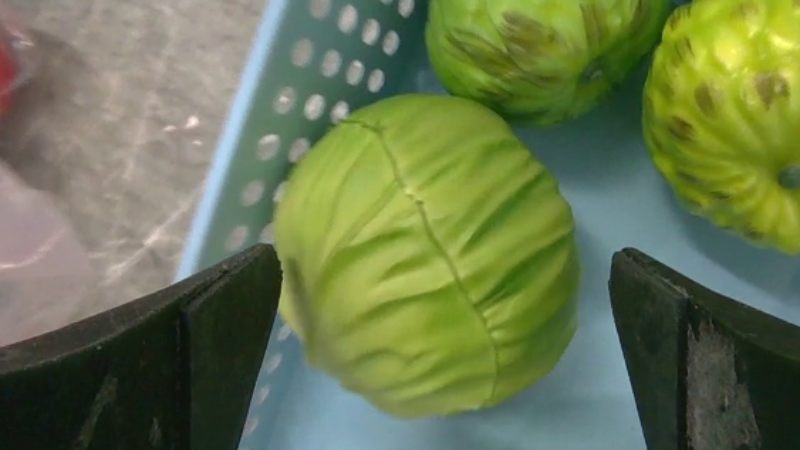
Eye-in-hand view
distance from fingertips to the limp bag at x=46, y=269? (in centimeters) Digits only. 24.9
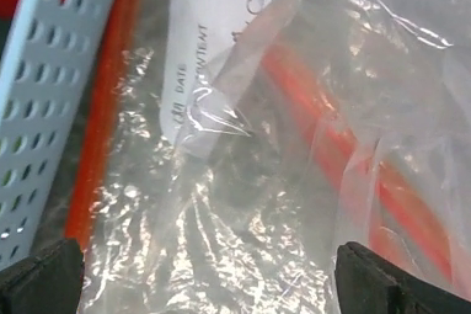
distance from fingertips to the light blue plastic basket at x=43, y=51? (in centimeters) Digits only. 9.6
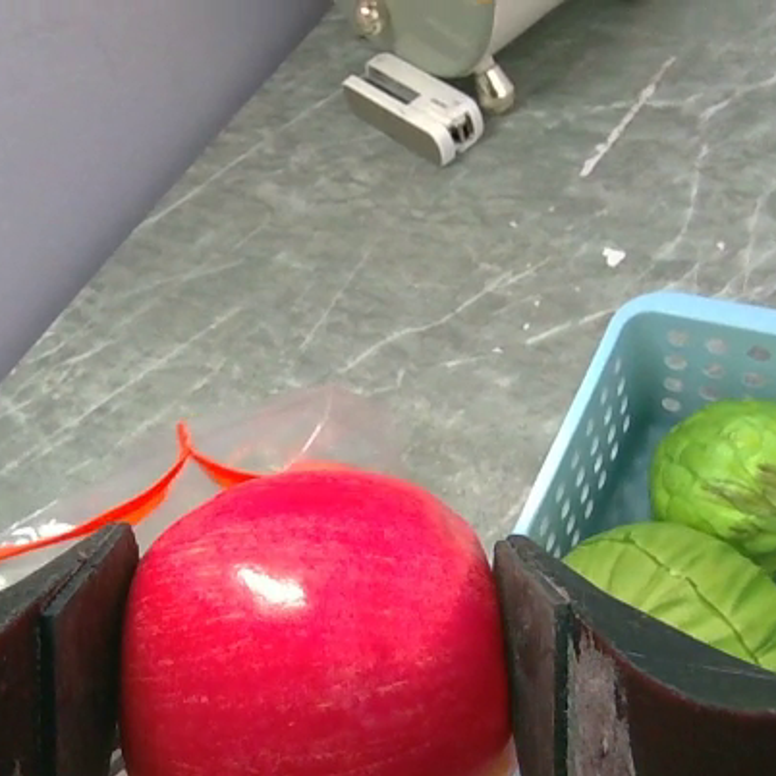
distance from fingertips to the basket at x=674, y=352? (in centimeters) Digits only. 21.2
